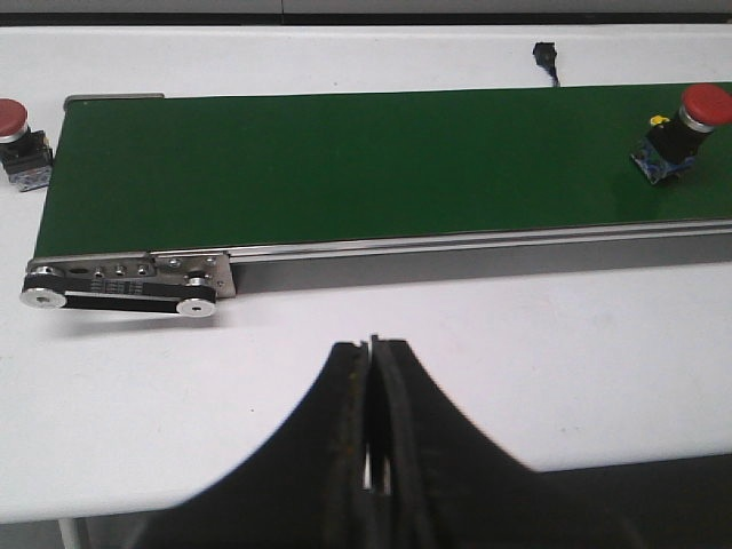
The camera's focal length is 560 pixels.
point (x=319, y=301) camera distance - 45 cm
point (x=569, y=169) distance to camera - 45 cm
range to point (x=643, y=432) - 41 cm
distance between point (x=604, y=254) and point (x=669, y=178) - 8 cm
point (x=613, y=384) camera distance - 43 cm
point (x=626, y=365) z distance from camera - 44 cm
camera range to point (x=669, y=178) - 45 cm
